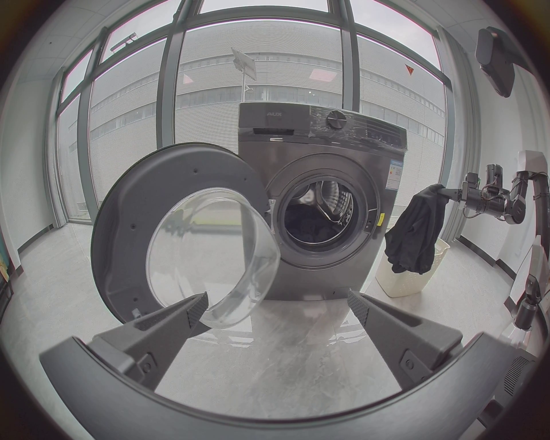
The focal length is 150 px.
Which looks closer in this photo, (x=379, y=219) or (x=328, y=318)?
(x=379, y=219)

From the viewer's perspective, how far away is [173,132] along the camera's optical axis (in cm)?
99.2

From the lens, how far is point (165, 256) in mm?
206

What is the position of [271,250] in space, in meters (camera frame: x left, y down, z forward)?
(0.010, 0.079, 0.370)

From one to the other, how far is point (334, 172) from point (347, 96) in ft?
3.096

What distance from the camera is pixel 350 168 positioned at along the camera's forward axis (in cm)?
44.5

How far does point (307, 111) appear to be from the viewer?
37.5 cm

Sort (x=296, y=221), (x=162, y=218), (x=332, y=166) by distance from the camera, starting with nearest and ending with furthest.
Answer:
(x=162, y=218) → (x=332, y=166) → (x=296, y=221)

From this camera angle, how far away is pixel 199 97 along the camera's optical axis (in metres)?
0.908

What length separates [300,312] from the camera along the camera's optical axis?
64.7 centimetres

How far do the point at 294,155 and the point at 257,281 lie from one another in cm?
38.1

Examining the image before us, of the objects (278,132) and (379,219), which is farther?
(379,219)

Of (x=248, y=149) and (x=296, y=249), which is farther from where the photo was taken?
(x=296, y=249)

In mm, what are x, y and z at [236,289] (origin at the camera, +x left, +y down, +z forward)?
(112, 200, 395)

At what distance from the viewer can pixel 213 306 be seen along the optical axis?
34.0 centimetres

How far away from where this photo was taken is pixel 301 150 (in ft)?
1.388

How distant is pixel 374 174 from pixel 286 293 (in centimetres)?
62.9

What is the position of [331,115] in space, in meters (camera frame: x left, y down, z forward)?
(-0.167, -0.308, 0.367)

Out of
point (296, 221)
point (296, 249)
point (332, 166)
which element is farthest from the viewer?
point (296, 221)

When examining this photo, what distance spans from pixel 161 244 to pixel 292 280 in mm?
556

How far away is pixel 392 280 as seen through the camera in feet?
2.197

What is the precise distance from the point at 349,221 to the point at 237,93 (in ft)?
3.917

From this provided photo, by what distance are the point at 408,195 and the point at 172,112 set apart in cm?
244.2
